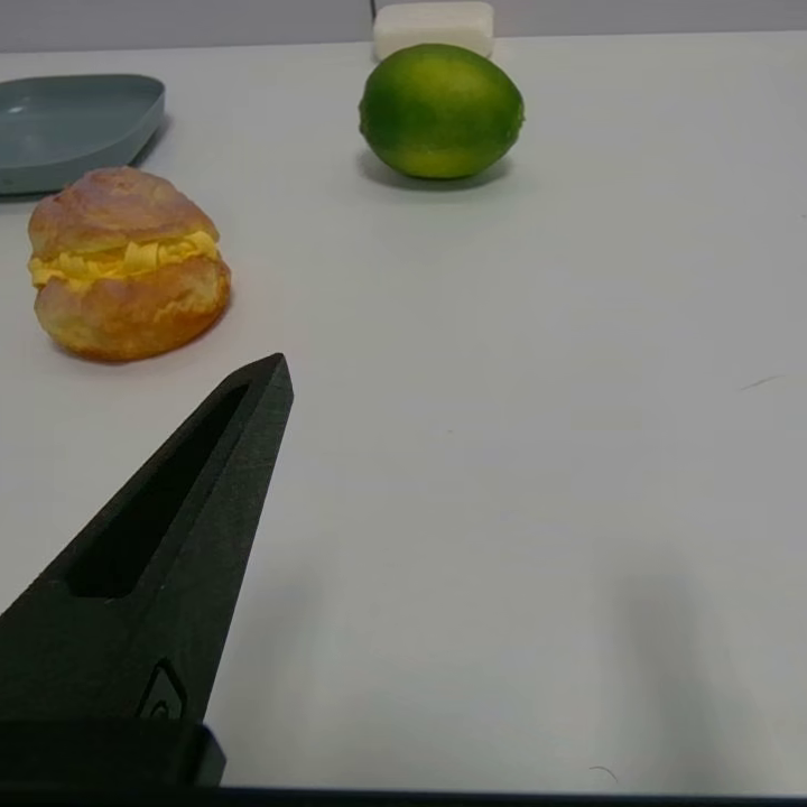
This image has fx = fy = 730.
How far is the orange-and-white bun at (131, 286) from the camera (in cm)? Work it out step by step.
Physical size ~ 7.4 cm
Edges: (115, 169), (141, 357)
Size in the image = sqrt((141 - 115)**2 + (357 - 169)**2) = 190 px
Depth = focal length * physical size / size in the image = 730 * 7.4 / 190 = 28.4 cm
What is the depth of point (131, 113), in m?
0.47
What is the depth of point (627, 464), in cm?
24.5
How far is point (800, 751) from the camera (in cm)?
17.5
